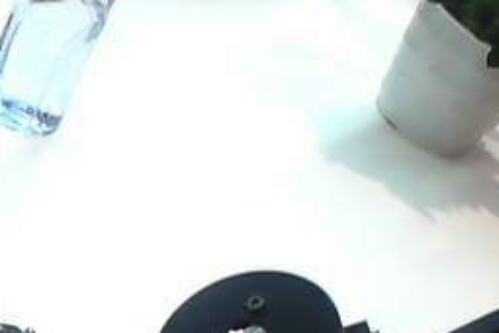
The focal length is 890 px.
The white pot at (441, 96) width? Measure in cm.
~12 centimetres.
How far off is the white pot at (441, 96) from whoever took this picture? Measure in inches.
~35 inches.
